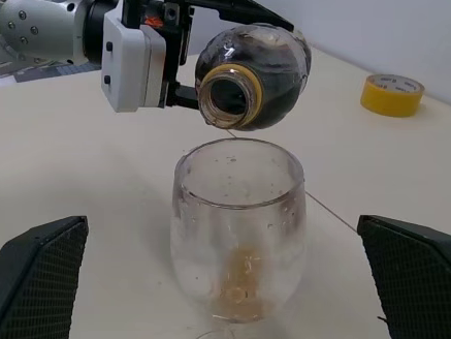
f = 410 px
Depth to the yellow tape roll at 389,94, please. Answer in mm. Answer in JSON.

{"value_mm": 563}

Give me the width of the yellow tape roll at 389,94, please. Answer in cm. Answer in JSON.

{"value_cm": 7.7}

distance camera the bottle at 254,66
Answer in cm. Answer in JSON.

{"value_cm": 20.6}

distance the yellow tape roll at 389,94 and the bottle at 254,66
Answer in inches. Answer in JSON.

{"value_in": 17.5}

